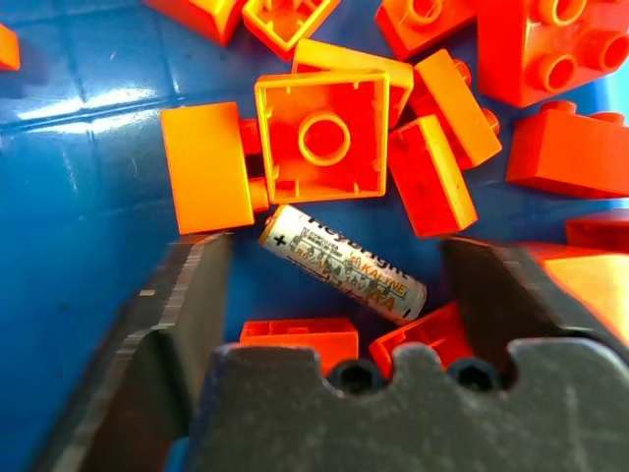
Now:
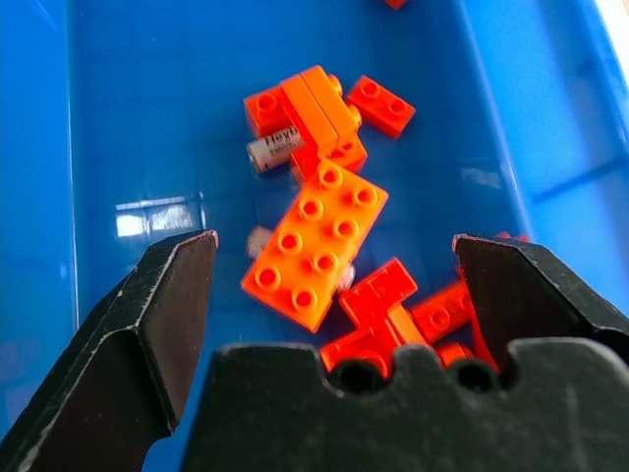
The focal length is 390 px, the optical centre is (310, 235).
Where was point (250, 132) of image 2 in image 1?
out of view
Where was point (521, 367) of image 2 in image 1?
on the gripper
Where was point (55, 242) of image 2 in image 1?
out of view
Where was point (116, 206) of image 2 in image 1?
out of view
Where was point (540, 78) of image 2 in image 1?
out of view
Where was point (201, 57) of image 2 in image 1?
out of view
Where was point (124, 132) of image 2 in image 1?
out of view
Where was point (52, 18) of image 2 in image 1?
out of view
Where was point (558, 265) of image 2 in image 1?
on the gripper
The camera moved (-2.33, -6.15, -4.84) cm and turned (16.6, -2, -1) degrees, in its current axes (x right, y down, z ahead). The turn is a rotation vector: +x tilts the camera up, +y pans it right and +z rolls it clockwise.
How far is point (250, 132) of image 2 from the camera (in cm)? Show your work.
Match in image 1: out of view, so can't triangulate
Depth by eye ≈ 19.0 cm
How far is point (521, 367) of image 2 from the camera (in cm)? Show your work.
Match in image 1: it moves with the camera, so can't triangulate
Depth by eye ≈ 5.1 cm
